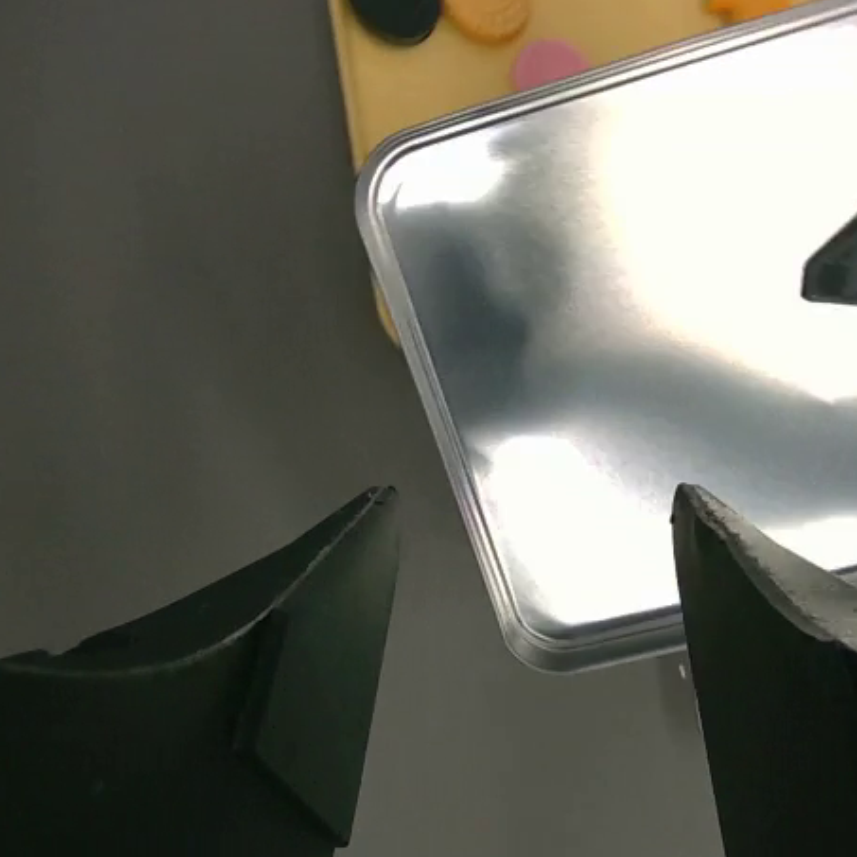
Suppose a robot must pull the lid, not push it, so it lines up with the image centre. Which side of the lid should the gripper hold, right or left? left
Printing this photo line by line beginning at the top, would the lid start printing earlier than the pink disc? no
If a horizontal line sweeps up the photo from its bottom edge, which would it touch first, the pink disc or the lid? the lid
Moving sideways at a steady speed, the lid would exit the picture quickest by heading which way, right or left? right
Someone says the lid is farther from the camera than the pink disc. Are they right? no
